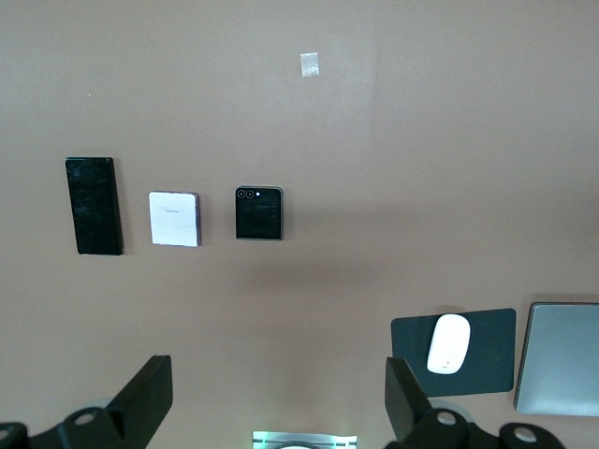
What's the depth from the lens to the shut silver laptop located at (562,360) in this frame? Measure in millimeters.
The depth is 609 millimeters.

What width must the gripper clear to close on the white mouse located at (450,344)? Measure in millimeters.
Around 63 millimeters across.

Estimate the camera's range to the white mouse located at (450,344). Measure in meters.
It's about 0.606 meters away.

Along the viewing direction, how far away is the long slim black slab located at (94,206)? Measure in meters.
I'd estimate 0.571 meters.

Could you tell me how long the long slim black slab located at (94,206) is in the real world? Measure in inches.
I make the long slim black slab located at (94,206) about 6.2 inches.

